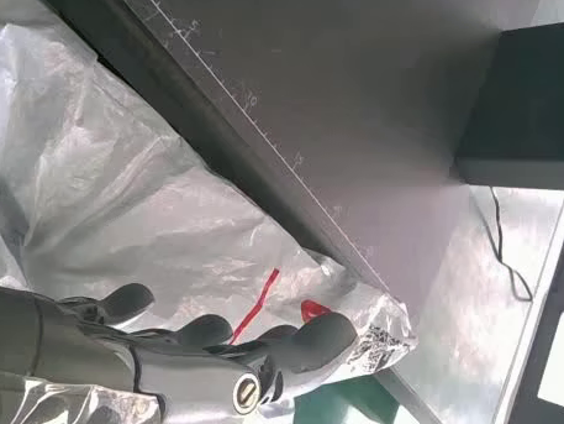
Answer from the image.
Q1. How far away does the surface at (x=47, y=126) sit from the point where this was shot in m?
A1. 0.187 meters

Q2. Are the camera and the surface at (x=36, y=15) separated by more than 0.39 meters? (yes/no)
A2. No

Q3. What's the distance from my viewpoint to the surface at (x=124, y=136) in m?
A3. 0.206 meters

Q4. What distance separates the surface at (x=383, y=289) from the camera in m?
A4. 0.332 meters

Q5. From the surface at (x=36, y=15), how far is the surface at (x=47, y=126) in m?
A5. 0.040 meters

